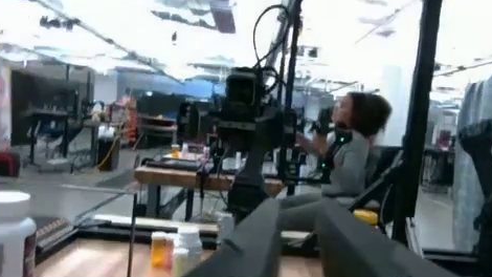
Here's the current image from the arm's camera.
Input: Is the white bottle at (0, 234) farther from the left or right edge of the photo?
Output: Right
Input: To drag the white cap at (4, 205) toward the centre of the photo, which way should it be pulled, right or left?
Output: Right
